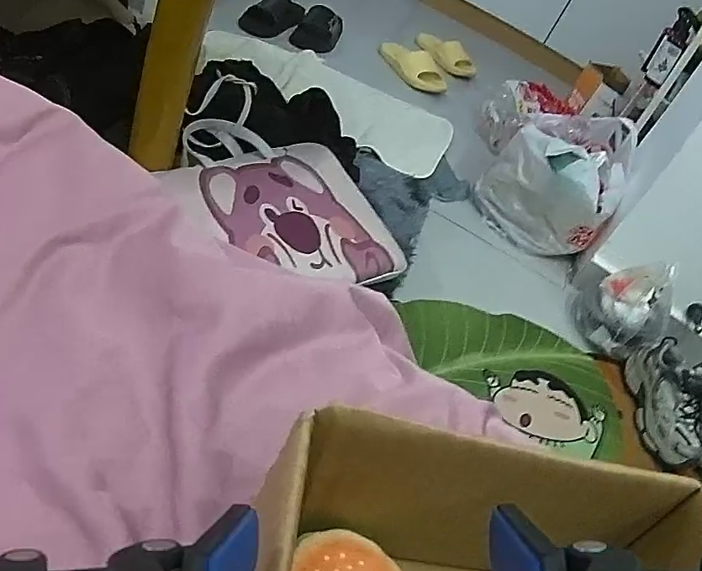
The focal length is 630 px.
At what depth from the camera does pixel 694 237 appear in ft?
3.709

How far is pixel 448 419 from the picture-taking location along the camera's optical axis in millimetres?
308

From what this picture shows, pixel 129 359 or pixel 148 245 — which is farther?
pixel 148 245

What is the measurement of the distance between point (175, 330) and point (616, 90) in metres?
1.558

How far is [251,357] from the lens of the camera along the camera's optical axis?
11.45 inches

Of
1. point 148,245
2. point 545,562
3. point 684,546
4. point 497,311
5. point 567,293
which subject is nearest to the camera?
point 545,562

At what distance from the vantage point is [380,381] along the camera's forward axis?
31.3 cm

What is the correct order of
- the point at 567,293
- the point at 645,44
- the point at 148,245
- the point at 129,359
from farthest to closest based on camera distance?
the point at 645,44, the point at 567,293, the point at 148,245, the point at 129,359

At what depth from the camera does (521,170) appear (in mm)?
1206

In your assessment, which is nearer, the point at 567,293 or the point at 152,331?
the point at 152,331

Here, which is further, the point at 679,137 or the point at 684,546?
the point at 679,137

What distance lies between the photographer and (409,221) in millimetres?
1205

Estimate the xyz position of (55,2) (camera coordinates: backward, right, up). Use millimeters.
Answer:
(-1097, -607, 602)

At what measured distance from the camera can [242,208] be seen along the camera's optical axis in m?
0.906

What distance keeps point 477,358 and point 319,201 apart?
36.8 centimetres

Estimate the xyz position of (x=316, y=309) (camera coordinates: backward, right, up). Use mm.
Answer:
(-327, -18, -12)

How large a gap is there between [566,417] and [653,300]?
305 millimetres

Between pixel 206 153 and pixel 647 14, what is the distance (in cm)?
174.3

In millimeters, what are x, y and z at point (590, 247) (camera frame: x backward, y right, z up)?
(-1294, 519, 92)

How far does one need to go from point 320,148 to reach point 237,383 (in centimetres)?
86.4

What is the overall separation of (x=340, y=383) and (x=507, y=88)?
1.400 m

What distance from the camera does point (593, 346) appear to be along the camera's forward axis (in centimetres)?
116.9

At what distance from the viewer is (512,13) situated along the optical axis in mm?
2139
